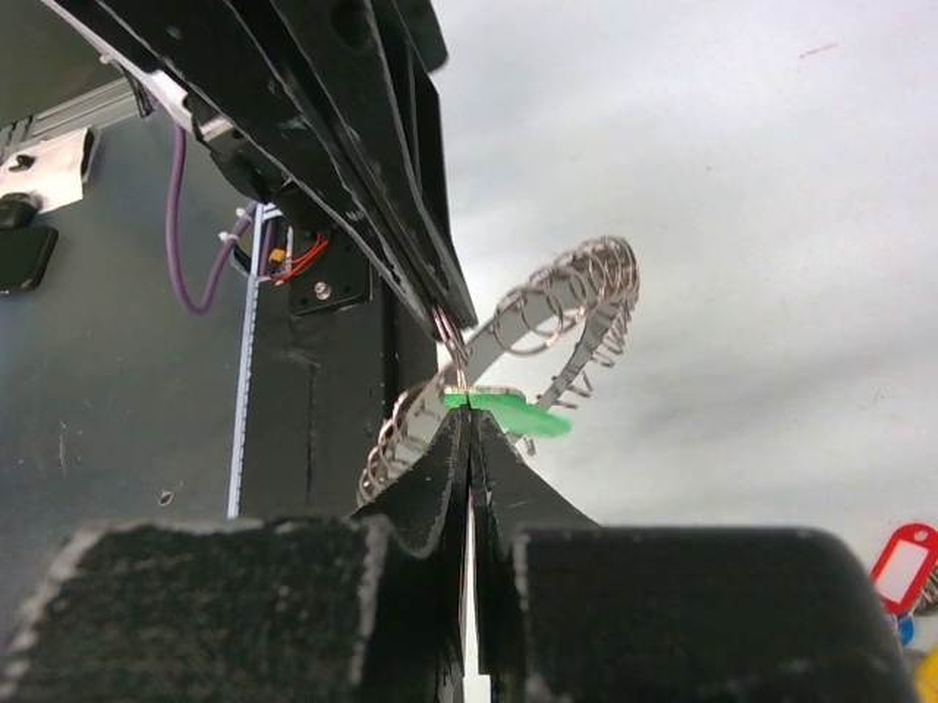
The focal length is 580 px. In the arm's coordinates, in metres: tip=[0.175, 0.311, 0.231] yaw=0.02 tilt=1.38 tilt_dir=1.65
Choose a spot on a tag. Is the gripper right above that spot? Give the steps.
Tag: at (903, 567)
Spot straight below the gripper: (584, 546)
Error right in the image ≈ 0.153 m
Error up in the image ≈ -0.020 m
Image right, in the arm's axes = (cos(yaw), sin(yaw)) = (cos(0.02), sin(0.02)) = (1.000, 0.020)
Image up, in the arm's axes = (-sin(yaw), cos(yaw)) = (-0.020, 1.000)
Move = error right × image right + error up × image up = 0.153 × (1.000, 0.020) + (-0.020) × (-0.020, 1.000) = (0.153, -0.017) m
Goal = tip + move = (0.175, 0.311) + (0.153, -0.017) = (0.328, 0.294) m
Length of the move = √(0.153² + (-0.017)²) = 0.154 m
Lined up (within 0.02 m)? 0.154 ≥ 0.02, so no
